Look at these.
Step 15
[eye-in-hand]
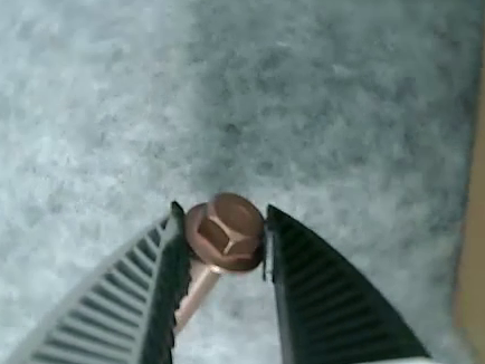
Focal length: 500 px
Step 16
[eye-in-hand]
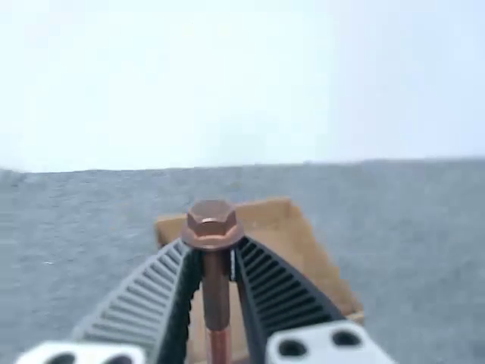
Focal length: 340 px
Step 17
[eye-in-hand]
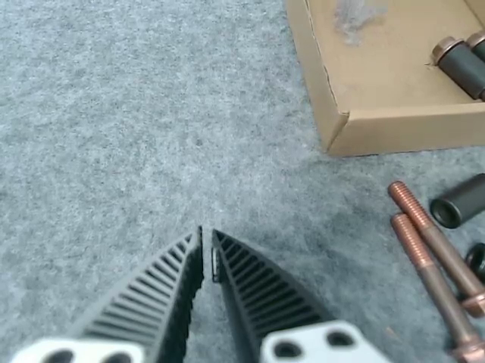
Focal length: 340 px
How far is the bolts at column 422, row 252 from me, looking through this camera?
About 16.4 cm from the camera.

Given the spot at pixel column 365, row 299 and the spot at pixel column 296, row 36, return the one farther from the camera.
That would be the spot at pixel column 296, row 36.

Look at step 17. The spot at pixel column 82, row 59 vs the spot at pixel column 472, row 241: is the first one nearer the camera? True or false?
False.

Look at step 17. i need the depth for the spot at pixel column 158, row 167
I'd estimate 18.9 cm.

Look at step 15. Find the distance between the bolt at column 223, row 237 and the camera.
It's 11.0 cm away.

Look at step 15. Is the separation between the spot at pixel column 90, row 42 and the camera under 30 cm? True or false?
True.

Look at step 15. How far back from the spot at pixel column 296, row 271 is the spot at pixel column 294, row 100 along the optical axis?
By about 2.8 cm.

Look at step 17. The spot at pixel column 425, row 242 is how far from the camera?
That's 16.9 cm.

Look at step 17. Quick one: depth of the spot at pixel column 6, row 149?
The camera is 19.4 cm from the spot at pixel column 6, row 149.

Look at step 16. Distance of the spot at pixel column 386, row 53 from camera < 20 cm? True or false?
False.

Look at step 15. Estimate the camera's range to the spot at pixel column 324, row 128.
About 13.3 cm from the camera.

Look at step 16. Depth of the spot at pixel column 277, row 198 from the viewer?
The camera is 38.9 cm from the spot at pixel column 277, row 198.

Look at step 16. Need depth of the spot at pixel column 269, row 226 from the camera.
39.0 cm.

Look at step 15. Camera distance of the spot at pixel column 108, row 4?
Around 12.3 cm.

